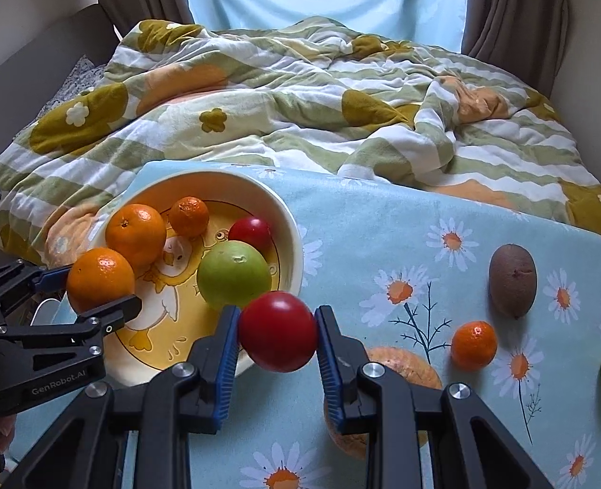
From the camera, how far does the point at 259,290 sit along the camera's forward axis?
0.629ft

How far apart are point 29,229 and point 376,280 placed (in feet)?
2.81

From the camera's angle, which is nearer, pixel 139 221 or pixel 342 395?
pixel 342 395

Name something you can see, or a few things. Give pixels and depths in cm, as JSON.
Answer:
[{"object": "red tomato", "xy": [278, 331], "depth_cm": 10.1}, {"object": "daisy tablecloth", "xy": [369, 231], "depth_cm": 25.6}]

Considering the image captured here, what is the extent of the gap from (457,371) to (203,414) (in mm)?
201

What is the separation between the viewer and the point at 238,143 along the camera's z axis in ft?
1.98

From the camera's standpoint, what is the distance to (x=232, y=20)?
3.674 feet

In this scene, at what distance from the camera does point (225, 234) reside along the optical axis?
255mm

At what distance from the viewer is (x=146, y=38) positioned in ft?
2.35

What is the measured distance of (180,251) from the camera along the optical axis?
0.25 metres

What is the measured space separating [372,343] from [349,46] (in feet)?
3.19

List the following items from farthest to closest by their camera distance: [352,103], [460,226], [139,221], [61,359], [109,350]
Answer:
[352,103], [460,226], [139,221], [109,350], [61,359]

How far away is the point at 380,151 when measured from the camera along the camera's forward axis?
45.2 centimetres

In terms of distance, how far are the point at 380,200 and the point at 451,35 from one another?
53.35 inches

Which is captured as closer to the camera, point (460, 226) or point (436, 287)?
point (436, 287)

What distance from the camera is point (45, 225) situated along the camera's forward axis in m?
0.53

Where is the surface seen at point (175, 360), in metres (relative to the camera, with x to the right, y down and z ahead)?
(-0.094, 0.090, 0.197)

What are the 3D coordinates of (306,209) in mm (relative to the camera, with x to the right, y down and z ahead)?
(6, -33, 274)
